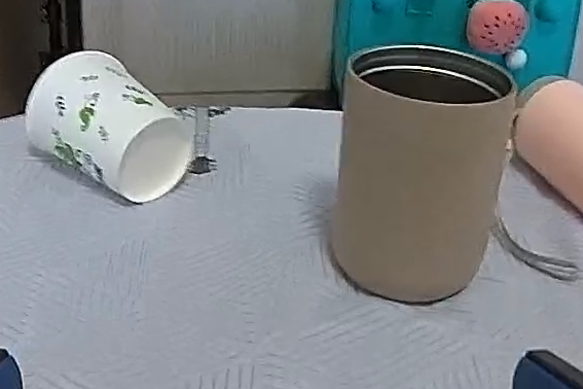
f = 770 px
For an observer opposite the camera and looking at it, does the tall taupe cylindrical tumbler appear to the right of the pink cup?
yes

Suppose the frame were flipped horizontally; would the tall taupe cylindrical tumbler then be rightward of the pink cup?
yes

